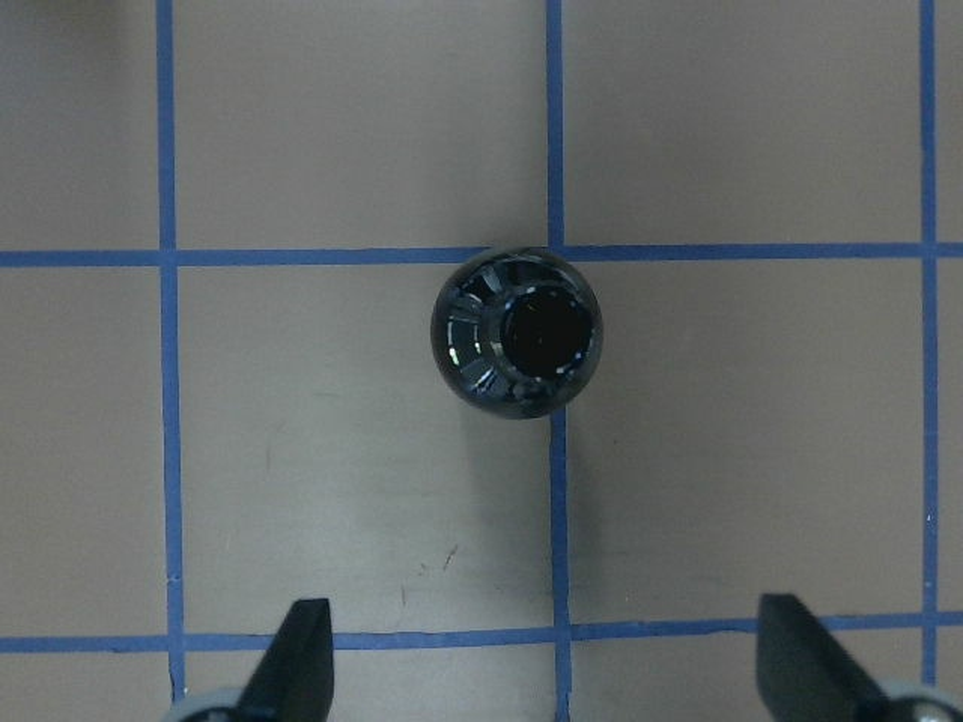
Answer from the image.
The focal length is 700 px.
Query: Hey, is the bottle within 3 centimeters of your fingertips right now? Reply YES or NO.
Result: NO.
